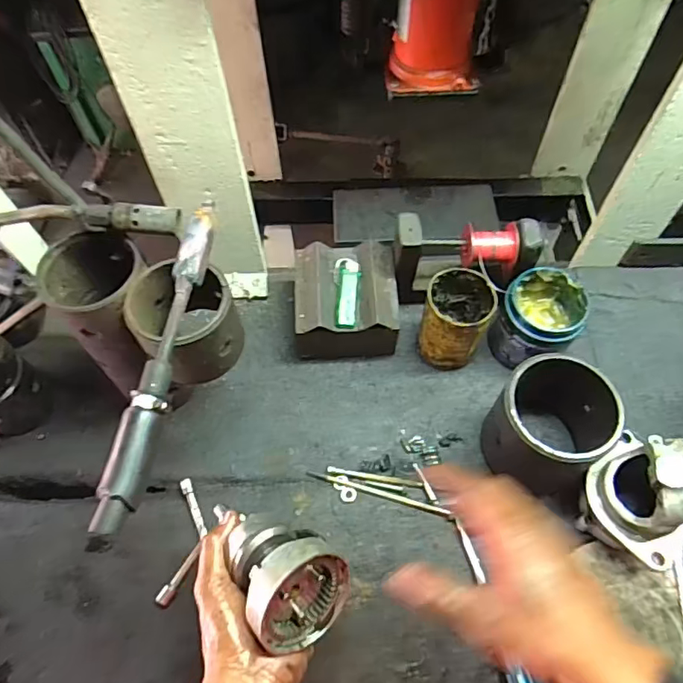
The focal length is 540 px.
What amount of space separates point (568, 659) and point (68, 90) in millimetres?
2076

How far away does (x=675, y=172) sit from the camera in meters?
0.751

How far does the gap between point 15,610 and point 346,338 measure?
0.464 meters

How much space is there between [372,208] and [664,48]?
549 mm

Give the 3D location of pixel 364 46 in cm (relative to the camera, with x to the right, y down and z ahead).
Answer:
(3.1, -40.6, 74.0)

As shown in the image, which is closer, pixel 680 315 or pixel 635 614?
pixel 635 614

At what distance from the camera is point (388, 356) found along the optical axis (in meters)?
0.687

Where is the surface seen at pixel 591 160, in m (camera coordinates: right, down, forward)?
(0.513, -0.371, 1.103)

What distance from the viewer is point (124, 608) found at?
0.562m

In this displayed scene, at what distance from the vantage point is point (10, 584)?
1.871 feet

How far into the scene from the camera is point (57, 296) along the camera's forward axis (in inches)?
19.25

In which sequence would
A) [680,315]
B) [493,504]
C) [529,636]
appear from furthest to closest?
[680,315], [493,504], [529,636]

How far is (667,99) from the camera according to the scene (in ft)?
2.159

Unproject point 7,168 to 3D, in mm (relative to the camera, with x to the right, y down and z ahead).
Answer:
(-1218, -629, 1957)

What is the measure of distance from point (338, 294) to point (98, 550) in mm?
388

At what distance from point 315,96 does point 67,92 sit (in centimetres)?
92.5

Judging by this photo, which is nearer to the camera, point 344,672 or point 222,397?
point 344,672

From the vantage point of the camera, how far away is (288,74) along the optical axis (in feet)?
7.151

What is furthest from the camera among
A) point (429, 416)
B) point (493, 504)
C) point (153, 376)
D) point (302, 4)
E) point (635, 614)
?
point (302, 4)

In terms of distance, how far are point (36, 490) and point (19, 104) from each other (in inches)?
65.67

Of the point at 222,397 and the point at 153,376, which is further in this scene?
the point at 222,397

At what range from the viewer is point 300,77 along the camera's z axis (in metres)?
2.171

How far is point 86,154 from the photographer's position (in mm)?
2111
